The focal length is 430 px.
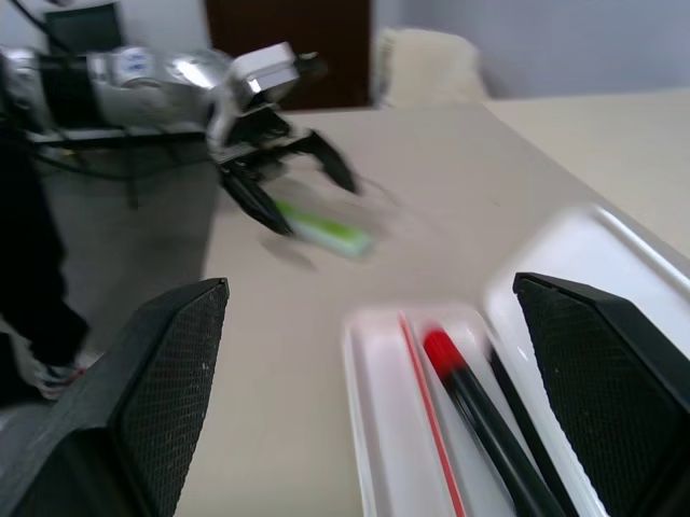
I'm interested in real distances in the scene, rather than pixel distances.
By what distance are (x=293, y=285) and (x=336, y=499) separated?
15.3cm

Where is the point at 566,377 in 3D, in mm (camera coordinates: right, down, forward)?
(44, 23, 81)

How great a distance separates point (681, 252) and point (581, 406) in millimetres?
367

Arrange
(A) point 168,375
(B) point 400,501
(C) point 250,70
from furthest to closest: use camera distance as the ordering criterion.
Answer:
(C) point 250,70
(B) point 400,501
(A) point 168,375

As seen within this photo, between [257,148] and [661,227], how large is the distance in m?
0.365

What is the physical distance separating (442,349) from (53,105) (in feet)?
1.158

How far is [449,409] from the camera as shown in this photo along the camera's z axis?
23.3 centimetres

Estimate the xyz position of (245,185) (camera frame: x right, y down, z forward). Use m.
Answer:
(-0.073, -0.056, 0.332)

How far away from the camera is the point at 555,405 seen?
0.280ft

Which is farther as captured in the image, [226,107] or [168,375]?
[226,107]

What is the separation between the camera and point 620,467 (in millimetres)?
66

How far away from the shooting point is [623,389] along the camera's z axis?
0.066 metres

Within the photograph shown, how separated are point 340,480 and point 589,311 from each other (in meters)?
0.168

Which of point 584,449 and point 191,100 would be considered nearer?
point 584,449

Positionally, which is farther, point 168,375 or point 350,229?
point 350,229

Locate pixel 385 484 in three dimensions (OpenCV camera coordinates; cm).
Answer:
(2.3, 10.9, 20.3)

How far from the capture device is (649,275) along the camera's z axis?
7.67 inches

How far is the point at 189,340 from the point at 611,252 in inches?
8.43

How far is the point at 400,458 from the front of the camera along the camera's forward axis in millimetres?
213

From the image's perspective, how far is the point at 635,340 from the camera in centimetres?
6.6

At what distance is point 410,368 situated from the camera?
255 millimetres

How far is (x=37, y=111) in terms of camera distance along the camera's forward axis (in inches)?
13.37

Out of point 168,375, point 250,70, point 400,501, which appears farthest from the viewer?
point 250,70
